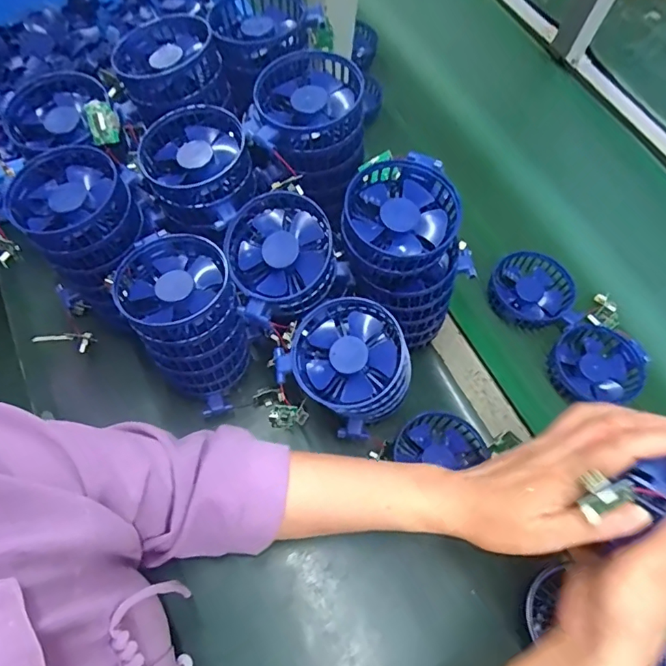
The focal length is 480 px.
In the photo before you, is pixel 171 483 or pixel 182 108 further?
pixel 182 108

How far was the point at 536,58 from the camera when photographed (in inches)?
31.82

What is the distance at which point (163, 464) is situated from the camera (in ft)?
1.054

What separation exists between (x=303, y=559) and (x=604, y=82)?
79.6 centimetres

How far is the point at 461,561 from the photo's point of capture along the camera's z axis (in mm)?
418

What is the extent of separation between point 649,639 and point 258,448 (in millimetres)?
269

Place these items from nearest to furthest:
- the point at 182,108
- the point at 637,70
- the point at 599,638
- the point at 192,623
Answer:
the point at 599,638
the point at 192,623
the point at 182,108
the point at 637,70

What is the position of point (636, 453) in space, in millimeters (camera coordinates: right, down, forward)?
(182, 73, 300)

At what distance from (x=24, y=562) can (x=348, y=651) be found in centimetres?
29.2

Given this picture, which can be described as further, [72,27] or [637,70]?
[637,70]

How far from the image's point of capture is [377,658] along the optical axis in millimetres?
390

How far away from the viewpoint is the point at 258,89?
42.9cm

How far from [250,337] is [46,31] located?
20.52 inches

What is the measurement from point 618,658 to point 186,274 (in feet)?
1.247

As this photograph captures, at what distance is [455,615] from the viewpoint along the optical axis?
403mm

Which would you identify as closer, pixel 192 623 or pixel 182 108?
pixel 192 623

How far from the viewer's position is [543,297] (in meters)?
0.555

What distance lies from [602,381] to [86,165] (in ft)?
1.727

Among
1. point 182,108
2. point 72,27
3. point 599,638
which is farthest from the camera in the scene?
point 72,27

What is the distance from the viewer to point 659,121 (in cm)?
74.4

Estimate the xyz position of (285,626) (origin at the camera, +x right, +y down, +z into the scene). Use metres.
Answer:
(-0.040, 0.249, 0.394)

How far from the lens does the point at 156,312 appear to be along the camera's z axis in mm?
374

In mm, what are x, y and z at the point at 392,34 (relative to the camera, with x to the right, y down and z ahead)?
(84, -432, 739)
